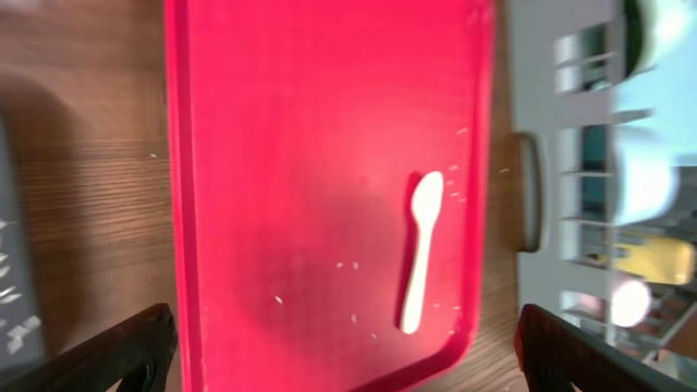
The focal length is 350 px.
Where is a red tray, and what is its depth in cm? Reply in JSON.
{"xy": [330, 90], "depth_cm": 28.1}
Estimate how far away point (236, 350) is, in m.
0.259
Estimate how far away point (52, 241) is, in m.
0.198
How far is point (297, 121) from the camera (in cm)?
26.8
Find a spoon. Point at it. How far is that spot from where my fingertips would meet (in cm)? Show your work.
Where the fingertips would meet: at (345, 322), depth: about 9.5 cm
Spoon: at (427, 197), depth: about 33.5 cm
Forward = object depth - fingertip depth = 33.5 - 9.5 = 24.0 cm
Right of the fingertips: about 7.5 cm
Down from the fingertips: about -3.3 cm
Distance = sqrt(forward^2 + right^2 + down^2) = sqrt(24.0^2 + 7.5^2 + (-3.3)^2) = 25.4 cm
